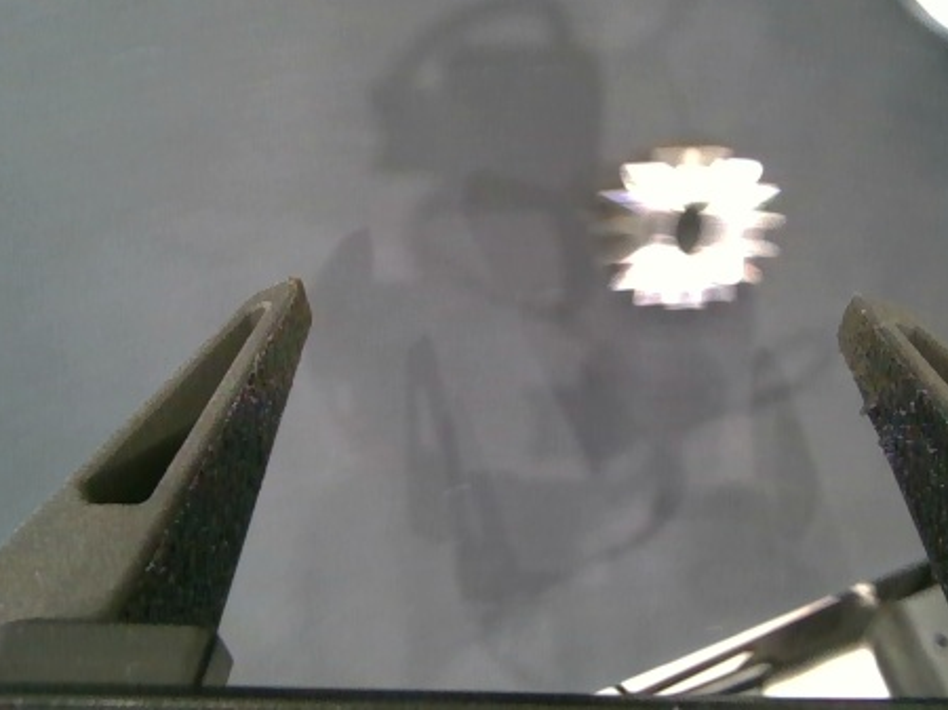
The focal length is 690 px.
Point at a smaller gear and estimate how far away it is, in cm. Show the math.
Pixel: (683, 224)
Edge pixels: (597, 228), (769, 228)
Apparent size = 769 - 597 = 172 px
Real size ≈ 5.1 cm
Distance from the camera = focal length * real size / apparent size = 690 * 5.1 / 172 = 20.5 cm
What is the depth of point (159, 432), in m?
0.087
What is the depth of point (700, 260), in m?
0.202
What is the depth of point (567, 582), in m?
0.240
